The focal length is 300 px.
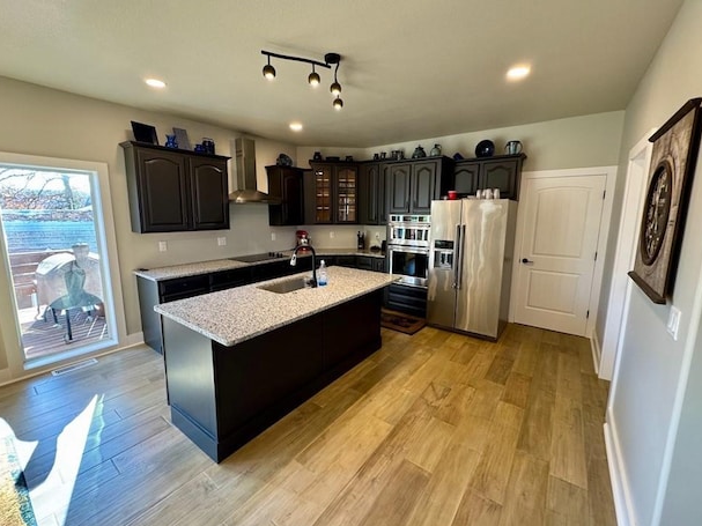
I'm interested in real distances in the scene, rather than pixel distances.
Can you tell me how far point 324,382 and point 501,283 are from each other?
2382mm

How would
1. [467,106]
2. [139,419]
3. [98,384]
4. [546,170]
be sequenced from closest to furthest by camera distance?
[139,419]
[98,384]
[467,106]
[546,170]

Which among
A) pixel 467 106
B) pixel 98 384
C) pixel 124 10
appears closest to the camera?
pixel 124 10

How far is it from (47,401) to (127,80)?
2.82m

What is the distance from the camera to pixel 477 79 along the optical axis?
2.56 meters

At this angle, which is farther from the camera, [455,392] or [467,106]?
[467,106]

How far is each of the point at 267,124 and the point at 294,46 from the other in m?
1.98

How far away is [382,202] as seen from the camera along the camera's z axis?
4870 mm

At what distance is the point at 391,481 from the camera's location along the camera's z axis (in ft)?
5.92

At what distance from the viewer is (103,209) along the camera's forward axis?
3.14 meters

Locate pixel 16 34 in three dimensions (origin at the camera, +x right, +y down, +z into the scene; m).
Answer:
(-2.16, -1.48, 1.89)

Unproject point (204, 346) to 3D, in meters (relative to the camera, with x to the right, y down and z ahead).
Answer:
(-0.92, 0.52, 1.86)

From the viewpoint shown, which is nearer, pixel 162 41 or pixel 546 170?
pixel 162 41

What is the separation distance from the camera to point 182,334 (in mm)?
2037

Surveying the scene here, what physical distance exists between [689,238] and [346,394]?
7.68 feet

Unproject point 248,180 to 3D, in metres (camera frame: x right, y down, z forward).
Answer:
(-1.48, -1.18, 4.25)

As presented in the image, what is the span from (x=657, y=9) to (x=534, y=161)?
7.64 ft

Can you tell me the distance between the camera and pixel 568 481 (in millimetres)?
1819

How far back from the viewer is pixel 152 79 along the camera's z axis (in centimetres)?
256

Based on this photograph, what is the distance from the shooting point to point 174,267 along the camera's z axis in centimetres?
366

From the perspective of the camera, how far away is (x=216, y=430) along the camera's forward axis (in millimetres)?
1907

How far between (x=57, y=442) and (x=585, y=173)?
559 centimetres

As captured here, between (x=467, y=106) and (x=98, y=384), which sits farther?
(x=467, y=106)
